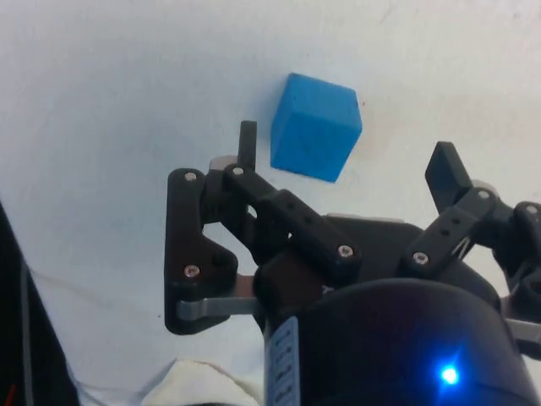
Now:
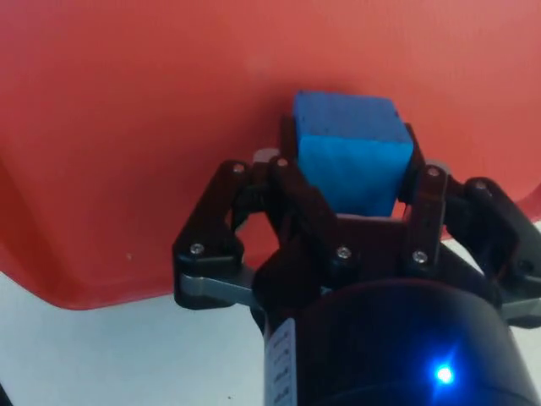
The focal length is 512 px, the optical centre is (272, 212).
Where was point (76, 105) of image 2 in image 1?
out of view
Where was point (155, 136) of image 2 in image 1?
out of view
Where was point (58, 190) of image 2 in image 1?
out of view
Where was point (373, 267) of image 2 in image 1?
moved
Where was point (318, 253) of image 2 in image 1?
moved
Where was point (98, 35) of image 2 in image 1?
out of view
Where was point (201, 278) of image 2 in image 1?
moved
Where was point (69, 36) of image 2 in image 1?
out of view
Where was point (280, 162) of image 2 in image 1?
moved
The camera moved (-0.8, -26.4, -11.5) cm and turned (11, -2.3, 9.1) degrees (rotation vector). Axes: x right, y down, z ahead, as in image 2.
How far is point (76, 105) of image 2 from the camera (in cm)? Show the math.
Same point in image 1: out of view, so can't triangulate
Depth ≈ 27.9 cm
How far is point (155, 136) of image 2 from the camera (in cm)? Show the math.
Same point in image 1: out of view, so can't triangulate
Depth ≈ 29.2 cm
